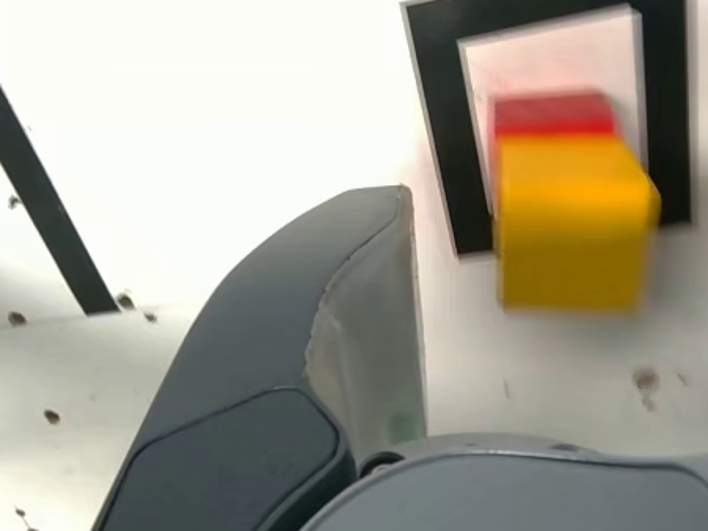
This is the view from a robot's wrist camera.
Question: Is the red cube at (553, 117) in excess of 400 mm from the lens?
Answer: Nope.

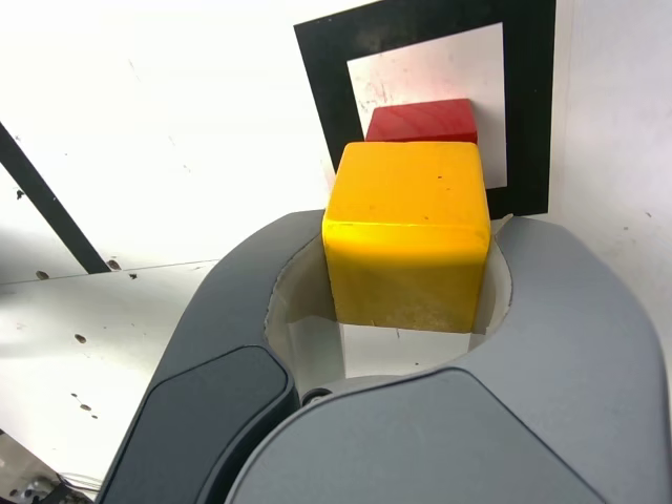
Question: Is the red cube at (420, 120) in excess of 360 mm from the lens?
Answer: Nope.

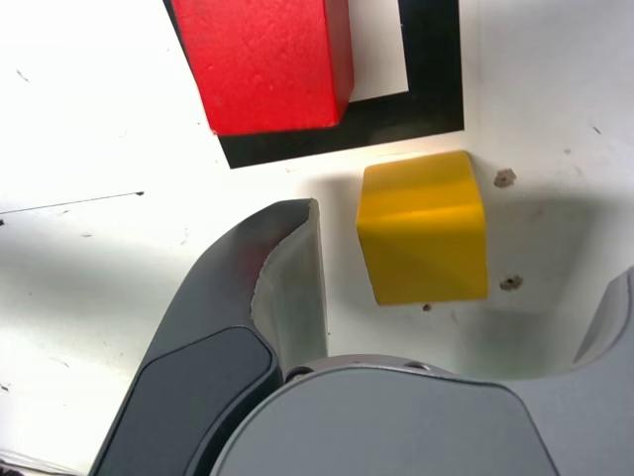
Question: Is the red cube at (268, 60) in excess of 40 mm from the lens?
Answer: Yep.

